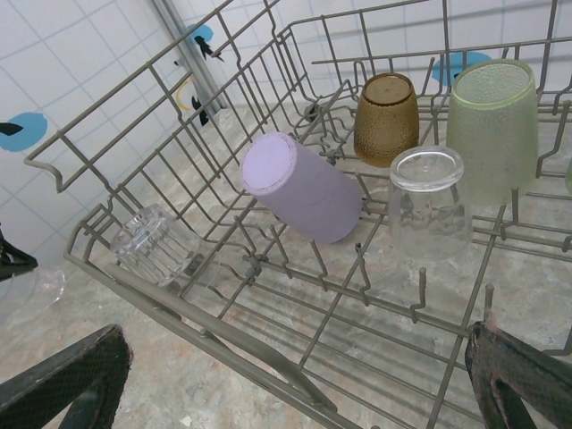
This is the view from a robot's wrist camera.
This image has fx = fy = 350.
### Tell me if the corner cup at pixel (152, 242) is on the left or right side of the fingertips as seen in the image.
left

### Is the claw right of the small cup at pixel (429, 211)?
no

### Is the straight-line separation between the amber cup at pixel (387, 118) and the gripper's fingertips more than 10 centimeters?
yes

### Please indicate whether the robot's gripper is to the left or right of the green cup at pixel (496, 125) in the image.
left

### The spot occupied by the amber cup at pixel (387, 118) is where the lavender cup at pixel (303, 193) needs to end up; what move in the camera's left/right, up/down and forward/back directions gets it there? No need to be exact.
right: 8 centimeters, up: 8 centimeters and forward: 4 centimeters

### Retreating from the green cup at pixel (496, 125): gripper down or up in the image?
down

### When the green cup at pixel (496, 125) is moved to the small cup at pixel (429, 211), is the motion up or down in the image?
down

